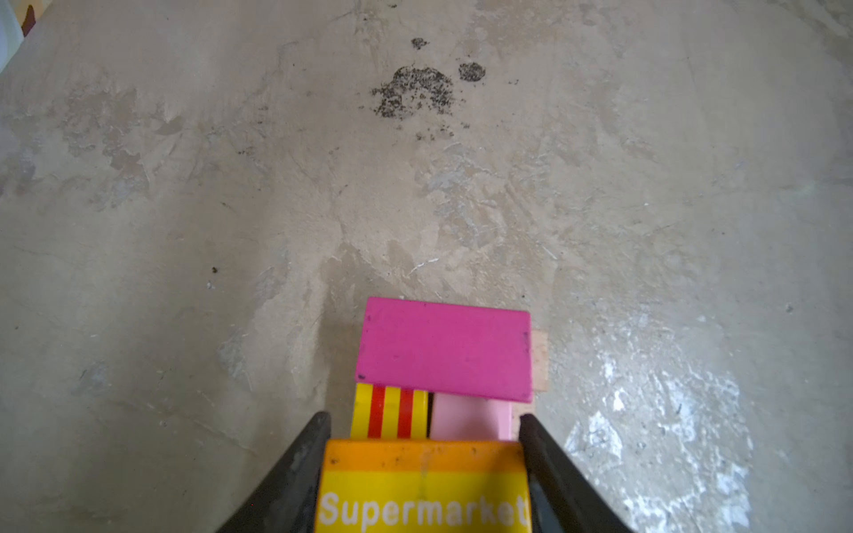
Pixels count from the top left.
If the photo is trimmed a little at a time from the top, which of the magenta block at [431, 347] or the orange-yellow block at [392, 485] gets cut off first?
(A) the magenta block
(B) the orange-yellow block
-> (A)
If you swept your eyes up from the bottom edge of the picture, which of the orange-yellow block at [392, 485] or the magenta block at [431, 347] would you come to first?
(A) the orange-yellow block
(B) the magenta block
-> (A)
